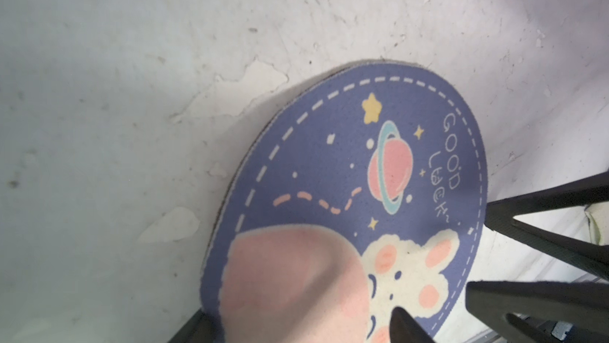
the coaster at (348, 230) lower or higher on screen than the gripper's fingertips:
higher
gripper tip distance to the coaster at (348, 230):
1.6 in
